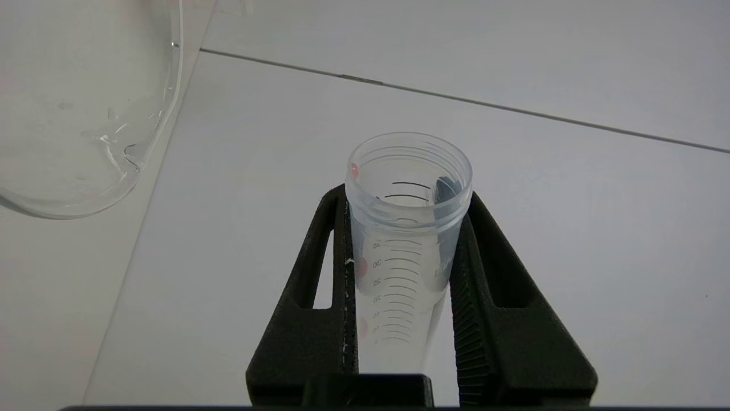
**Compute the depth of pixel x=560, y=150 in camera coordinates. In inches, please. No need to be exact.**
Around 16 inches.

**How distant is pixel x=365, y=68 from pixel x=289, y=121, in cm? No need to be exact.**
Roughly 10 centimetres.

